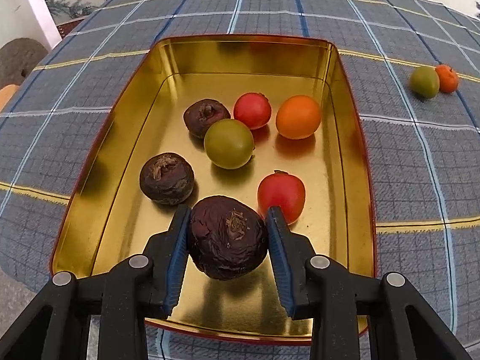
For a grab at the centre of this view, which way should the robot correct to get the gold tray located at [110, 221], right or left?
Left.
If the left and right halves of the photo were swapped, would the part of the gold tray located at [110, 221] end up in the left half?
No.
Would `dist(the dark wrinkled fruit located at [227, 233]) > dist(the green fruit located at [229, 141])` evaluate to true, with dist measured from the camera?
No.
